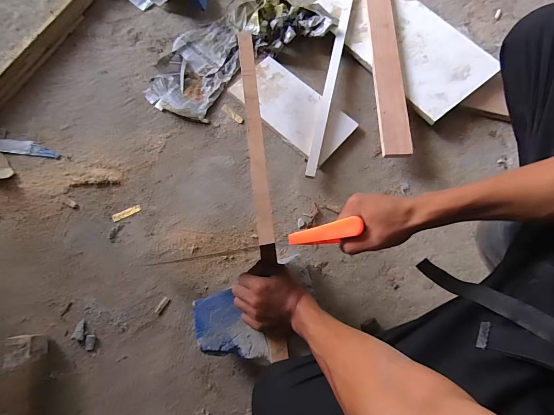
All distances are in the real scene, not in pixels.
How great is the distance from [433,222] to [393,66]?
0.461m

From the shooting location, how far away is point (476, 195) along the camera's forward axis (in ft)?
1.080

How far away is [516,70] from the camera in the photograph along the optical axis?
0.437 metres

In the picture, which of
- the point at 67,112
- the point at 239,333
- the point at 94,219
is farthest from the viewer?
the point at 67,112

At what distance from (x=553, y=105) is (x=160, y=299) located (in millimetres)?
685

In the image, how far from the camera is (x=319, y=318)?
0.377 m

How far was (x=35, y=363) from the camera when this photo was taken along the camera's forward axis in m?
0.503

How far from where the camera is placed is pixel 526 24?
0.437m

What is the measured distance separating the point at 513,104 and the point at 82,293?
2.560 feet

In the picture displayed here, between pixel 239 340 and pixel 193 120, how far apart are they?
466 millimetres

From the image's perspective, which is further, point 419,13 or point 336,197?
point 419,13

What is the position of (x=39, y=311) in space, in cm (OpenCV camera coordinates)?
(-43.6, 19.1, 55.2)

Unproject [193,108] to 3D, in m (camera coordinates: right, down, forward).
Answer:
(-0.186, -0.220, 0.669)

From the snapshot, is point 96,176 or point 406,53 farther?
point 406,53

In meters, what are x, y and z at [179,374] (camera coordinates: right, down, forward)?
(-0.173, 0.295, 0.530)

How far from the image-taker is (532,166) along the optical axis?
319 mm

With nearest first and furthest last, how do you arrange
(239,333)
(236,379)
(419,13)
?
(239,333)
(236,379)
(419,13)

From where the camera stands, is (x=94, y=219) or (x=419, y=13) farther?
(x=419, y=13)

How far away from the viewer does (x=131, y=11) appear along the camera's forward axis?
29.49 inches

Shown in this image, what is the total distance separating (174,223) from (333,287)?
0.337 metres

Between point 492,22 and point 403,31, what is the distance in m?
0.267

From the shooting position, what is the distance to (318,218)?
611 millimetres

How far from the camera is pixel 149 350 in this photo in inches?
21.26
